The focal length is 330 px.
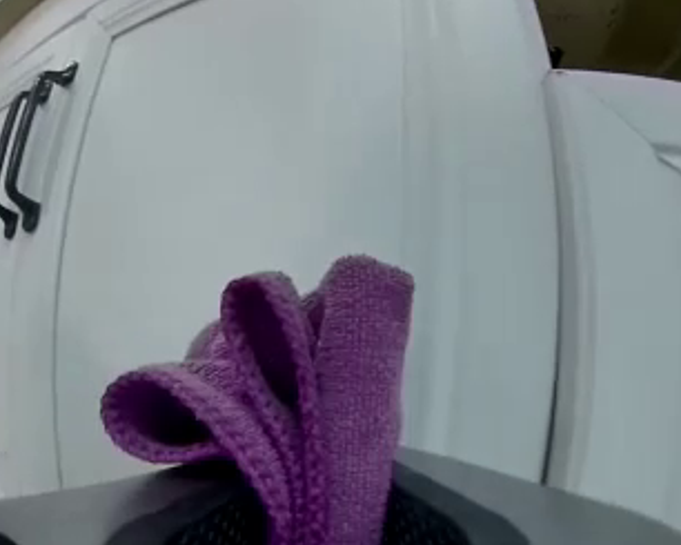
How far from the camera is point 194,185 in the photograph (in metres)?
0.139

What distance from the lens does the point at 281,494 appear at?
6.3cm

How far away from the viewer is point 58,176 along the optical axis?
0.544 feet

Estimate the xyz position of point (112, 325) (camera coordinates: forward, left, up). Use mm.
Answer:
(144, 112, -26)

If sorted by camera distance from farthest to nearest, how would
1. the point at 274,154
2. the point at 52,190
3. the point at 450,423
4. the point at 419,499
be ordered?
the point at 52,190
the point at 274,154
the point at 450,423
the point at 419,499

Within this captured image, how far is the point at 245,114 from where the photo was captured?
0.136 m

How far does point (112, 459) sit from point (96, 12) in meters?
0.311

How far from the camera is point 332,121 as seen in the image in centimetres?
12.5

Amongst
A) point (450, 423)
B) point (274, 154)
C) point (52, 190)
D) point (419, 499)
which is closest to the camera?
point (419, 499)

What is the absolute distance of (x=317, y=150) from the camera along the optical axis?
12.5 centimetres

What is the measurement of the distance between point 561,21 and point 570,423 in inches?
11.78

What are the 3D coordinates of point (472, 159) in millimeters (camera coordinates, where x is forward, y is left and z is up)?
(106, -45, 38)

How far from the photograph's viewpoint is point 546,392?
91 millimetres

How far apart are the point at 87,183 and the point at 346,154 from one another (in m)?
0.151

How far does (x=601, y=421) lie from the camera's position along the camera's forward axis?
0.078 m

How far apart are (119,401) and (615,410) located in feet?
0.442

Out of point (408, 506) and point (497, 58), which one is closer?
point (408, 506)

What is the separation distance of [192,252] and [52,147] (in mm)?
150

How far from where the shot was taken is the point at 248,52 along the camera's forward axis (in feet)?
0.462

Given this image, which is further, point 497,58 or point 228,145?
point 228,145

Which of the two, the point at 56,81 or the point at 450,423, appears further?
the point at 56,81

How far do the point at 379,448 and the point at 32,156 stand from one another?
280 millimetres

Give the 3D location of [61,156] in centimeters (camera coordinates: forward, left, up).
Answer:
(16.8, 17.5, 7.4)
